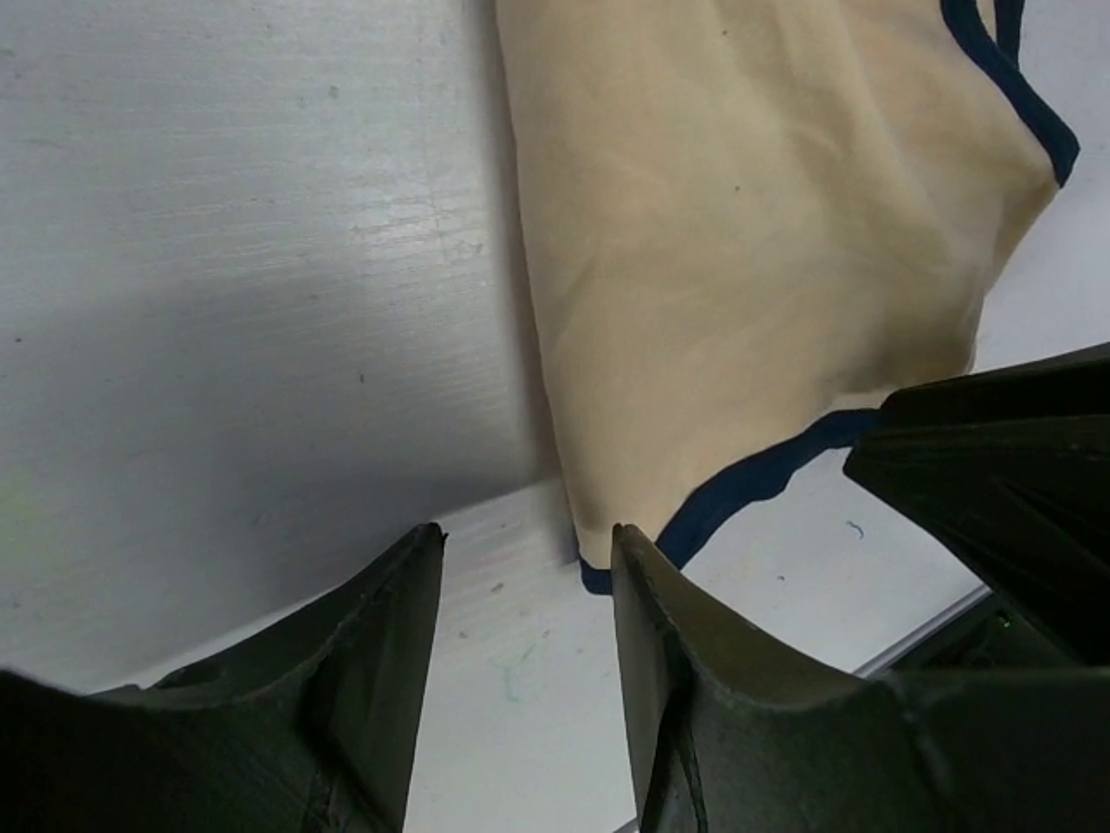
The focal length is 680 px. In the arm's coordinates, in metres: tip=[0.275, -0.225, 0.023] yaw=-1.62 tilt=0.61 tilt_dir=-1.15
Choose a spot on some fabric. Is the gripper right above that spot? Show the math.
Fabric: pixel (781, 198)
Going straight down, the gripper lands at: (497, 497)
Offset right in the picture: about 0.073 m
Offset up in the picture: about 0.061 m
Picture right, in the arm's axes = (cos(yaw), sin(yaw)) = (cos(-1.62), sin(-1.62)) = (-0.049, -0.999)
Picture up, in the arm's axes = (-sin(yaw), cos(yaw)) = (0.999, -0.049)
Move = offset right * picture right + offset up * picture up = 0.073 * (-0.049, -0.999) + 0.061 * (0.999, -0.049) = (0.057, -0.076) m
Target = tip + move = (0.275, -0.225) + (0.057, -0.076) = (0.332, -0.301) m
Distance to move = sqrt(0.057^2 + (-0.076)^2) = 0.095 m
Lined up (within 0.02 m)? 0.095 >= 0.02, so no
